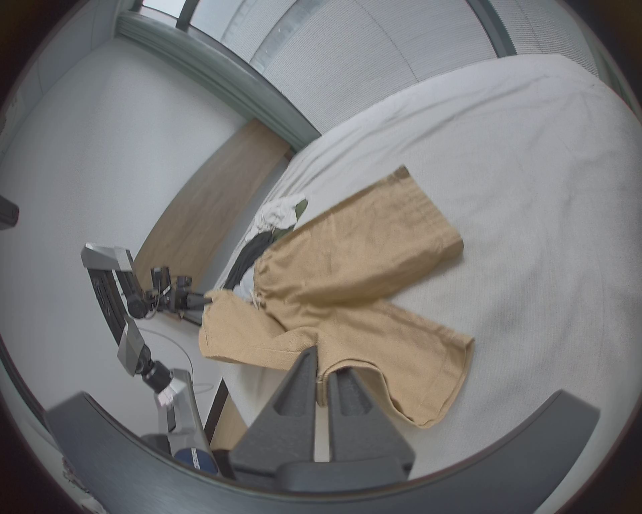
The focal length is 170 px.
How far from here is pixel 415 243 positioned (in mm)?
209

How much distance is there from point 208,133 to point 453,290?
1548 mm

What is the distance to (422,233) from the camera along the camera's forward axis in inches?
8.89

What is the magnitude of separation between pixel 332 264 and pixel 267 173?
114.5 centimetres

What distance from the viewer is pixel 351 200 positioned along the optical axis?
38.5cm

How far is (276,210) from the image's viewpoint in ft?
2.12

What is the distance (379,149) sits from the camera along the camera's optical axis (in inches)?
17.17

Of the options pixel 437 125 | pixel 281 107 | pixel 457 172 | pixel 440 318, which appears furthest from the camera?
pixel 281 107

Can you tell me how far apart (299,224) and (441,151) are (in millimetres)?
426

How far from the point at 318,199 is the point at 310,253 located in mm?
228

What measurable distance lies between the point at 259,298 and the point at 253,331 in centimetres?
14.9

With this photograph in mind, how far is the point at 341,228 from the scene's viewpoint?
369 mm

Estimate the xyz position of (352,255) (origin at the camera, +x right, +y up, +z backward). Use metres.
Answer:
(0.057, 0.004, -0.299)

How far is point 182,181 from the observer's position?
0.86 metres

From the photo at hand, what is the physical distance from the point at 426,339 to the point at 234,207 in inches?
46.07

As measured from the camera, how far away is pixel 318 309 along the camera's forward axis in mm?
285

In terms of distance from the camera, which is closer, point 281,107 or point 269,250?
point 269,250

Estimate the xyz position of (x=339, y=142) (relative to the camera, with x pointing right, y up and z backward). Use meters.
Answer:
(0.091, 0.547, -0.727)

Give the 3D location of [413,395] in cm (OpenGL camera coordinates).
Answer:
(9.7, -14.2, -13.7)

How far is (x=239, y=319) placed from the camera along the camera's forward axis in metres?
0.30

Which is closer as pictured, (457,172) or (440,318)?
(440,318)

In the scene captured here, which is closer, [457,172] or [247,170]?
[457,172]

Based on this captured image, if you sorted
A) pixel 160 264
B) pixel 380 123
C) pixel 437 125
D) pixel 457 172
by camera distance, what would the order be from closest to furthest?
pixel 457 172, pixel 437 125, pixel 380 123, pixel 160 264
